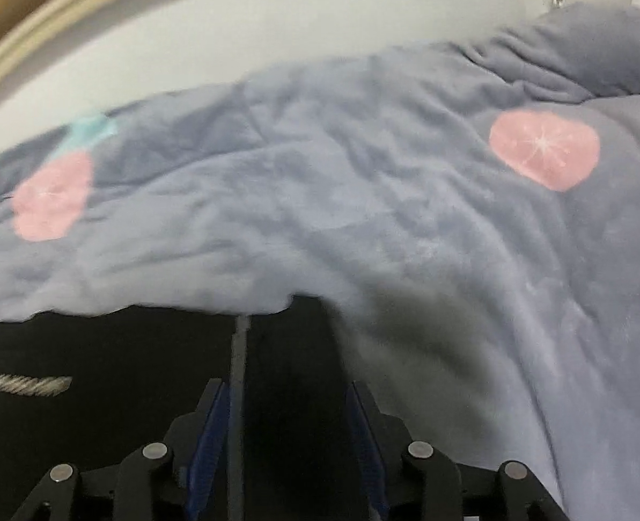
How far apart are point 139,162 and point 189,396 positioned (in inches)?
11.38

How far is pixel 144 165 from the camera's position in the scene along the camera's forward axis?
1.070 ft

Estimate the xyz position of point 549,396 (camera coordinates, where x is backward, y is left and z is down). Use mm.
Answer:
(-130, -120, 64)

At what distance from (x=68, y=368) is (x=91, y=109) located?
464mm

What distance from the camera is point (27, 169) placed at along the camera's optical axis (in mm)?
327

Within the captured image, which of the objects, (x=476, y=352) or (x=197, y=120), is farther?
(x=197, y=120)

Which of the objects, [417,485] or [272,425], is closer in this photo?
[417,485]

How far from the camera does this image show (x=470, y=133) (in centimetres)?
22.4

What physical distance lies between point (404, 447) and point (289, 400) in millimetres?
91

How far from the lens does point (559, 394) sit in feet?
0.42

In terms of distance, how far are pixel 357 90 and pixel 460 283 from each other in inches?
7.93

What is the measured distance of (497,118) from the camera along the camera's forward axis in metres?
0.23

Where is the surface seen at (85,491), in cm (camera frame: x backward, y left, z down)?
(-5.0, 5.6, 5.4)

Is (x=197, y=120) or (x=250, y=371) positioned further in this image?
(x=197, y=120)

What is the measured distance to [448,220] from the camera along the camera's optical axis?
0.624ft

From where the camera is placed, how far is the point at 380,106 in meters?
0.26

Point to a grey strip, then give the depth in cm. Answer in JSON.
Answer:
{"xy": [241, 370], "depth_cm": 16.5}

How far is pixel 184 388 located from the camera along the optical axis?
15.6cm
